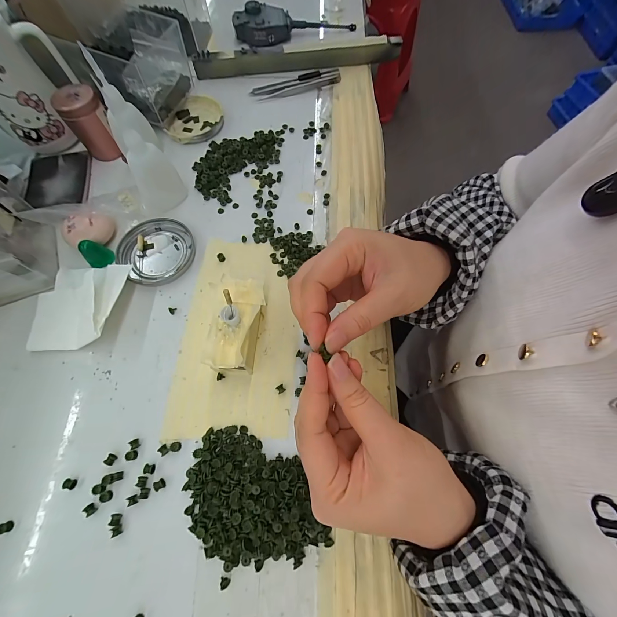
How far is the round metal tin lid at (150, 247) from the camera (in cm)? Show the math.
Endpoints: (115, 251), (195, 251)
Real span ~ 8.6 cm
Apparent span = 195 - 115 = 80 px
Focal length ~ 290 px
Depth = focal length * real span / apparent span = 290 * 8.6 / 80 = 31.2 cm
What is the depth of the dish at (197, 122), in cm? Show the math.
Endpoints: (164, 123), (223, 123)
Real span ~ 7.9 cm
Apparent span = 223 - 164 = 59 px
Depth = focal length * real span / apparent span = 290 * 7.9 / 59 = 38.8 cm
